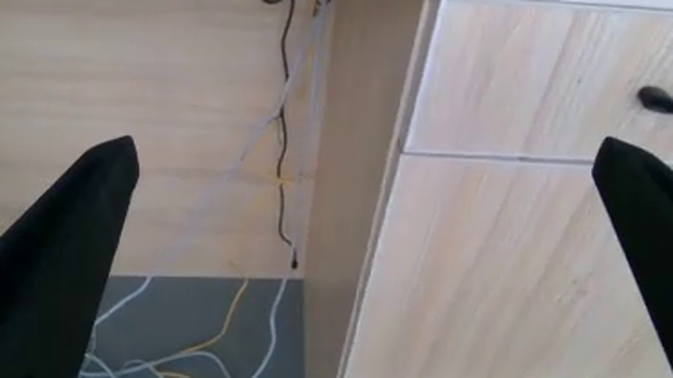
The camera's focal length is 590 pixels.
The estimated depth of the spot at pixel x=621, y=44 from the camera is 39.2 centimeters.
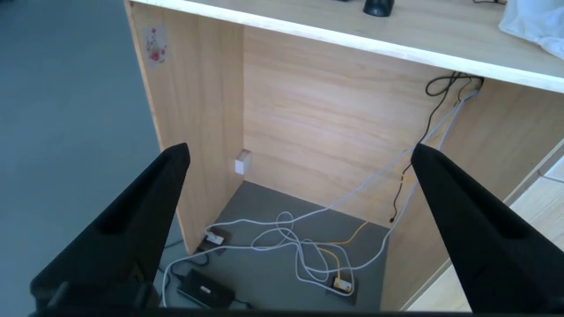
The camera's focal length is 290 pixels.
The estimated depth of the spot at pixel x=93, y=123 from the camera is 170.0 centimeters.
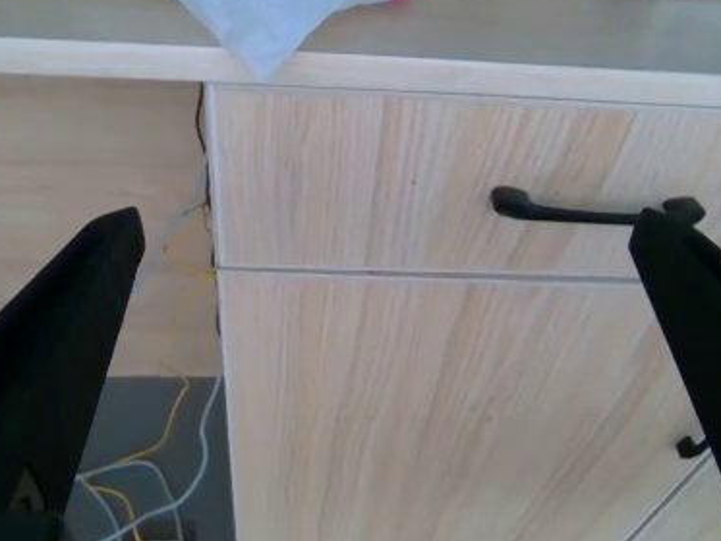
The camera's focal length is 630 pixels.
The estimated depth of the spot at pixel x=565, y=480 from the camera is 62.5 centimeters.
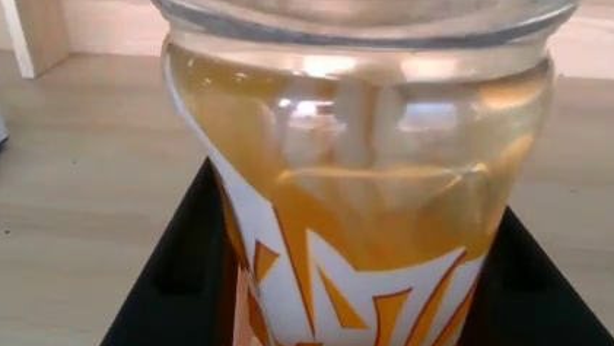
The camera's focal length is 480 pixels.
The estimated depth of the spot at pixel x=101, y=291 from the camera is 27.1 centimeters.
